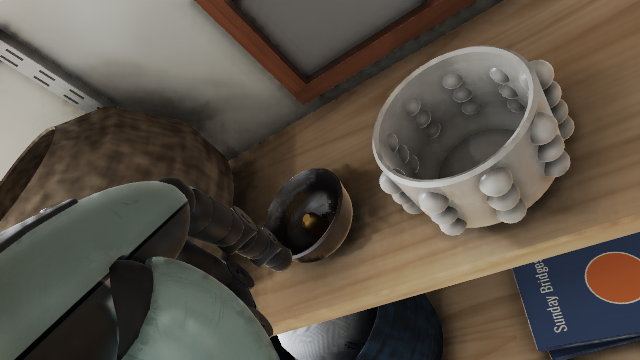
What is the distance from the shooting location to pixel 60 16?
0.40 meters

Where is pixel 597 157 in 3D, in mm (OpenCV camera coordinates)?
(173, -14, 258)

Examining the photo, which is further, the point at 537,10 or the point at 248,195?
the point at 248,195

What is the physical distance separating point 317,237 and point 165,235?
27.6 centimetres

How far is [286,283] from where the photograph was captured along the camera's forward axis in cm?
36.8

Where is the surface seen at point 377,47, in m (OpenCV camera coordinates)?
(0.057, -0.132, 0.411)

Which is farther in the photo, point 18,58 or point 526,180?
point 18,58

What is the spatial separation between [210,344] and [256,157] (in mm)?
440

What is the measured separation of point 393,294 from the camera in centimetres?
30.5

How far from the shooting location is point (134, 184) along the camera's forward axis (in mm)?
102

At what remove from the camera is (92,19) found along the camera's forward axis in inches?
15.80

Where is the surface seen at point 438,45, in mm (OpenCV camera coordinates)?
(116, -131, 402)

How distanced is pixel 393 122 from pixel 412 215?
0.08 metres

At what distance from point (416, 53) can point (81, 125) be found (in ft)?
1.06

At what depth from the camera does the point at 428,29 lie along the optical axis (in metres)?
0.40

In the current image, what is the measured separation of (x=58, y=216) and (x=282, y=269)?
11.2 centimetres

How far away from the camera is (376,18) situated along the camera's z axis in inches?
15.73

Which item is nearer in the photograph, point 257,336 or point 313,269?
point 257,336

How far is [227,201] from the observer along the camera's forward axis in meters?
0.39

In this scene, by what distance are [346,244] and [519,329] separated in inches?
17.61

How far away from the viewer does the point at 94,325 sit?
0.06 m

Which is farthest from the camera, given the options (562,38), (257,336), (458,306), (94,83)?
(458,306)

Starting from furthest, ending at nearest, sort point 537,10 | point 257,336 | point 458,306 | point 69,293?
point 458,306 → point 537,10 → point 257,336 → point 69,293
